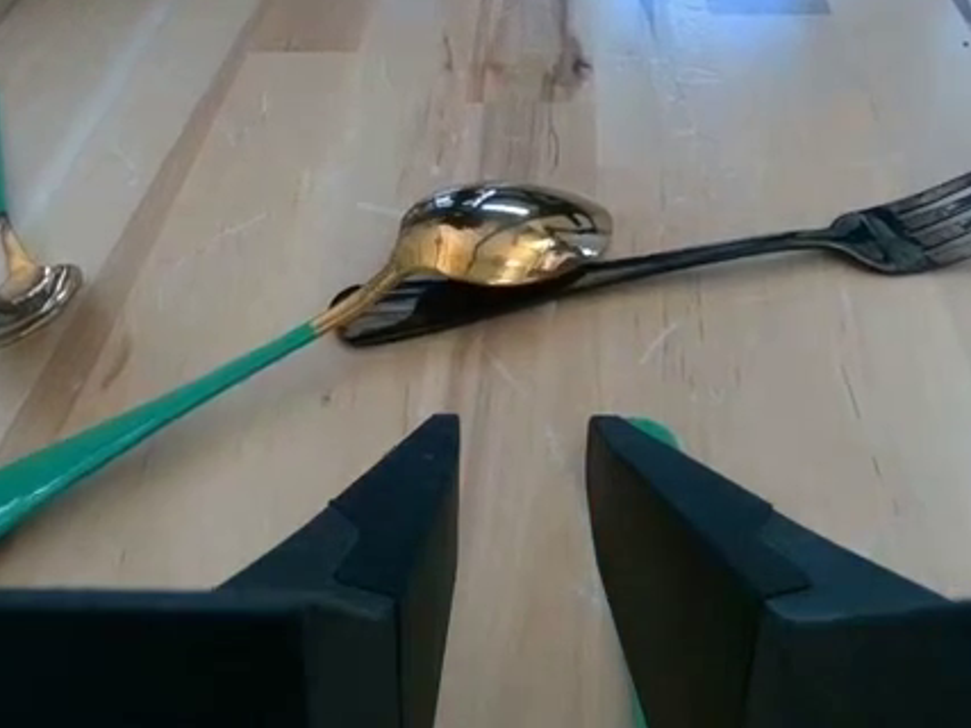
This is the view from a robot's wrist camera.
Operator: In 'from the camera, the green-handled gold spoon seen at (385,285) is on the ___ of the dark fork seen at (935,219)', which option is incorrect, left or right?
Robot: right
Operator: With the gripper at the image centre, which of its sides is more likely to bump the dark fork seen at (935,219), right or left?
Robot: right
Operator: If the gripper and the smaller green-handled spoon seen at (3,253) were listed in the camera's left-to-right order, would the smaller green-handled spoon seen at (3,253) come first?
Robot: yes
Operator: Suppose the smaller green-handled spoon seen at (3,253) and the green-handled gold spoon seen at (385,285) trade spots. Would the smaller green-handled spoon seen at (3,253) then be the one farther left in the image?
Robot: no
